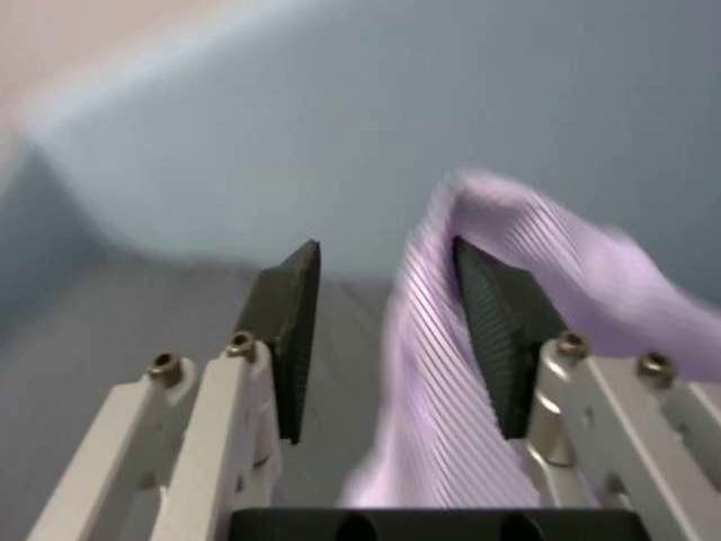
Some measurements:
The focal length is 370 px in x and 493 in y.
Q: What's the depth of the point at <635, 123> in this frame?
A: 358 mm
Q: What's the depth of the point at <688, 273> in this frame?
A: 391 mm
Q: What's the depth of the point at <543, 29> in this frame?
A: 359 mm
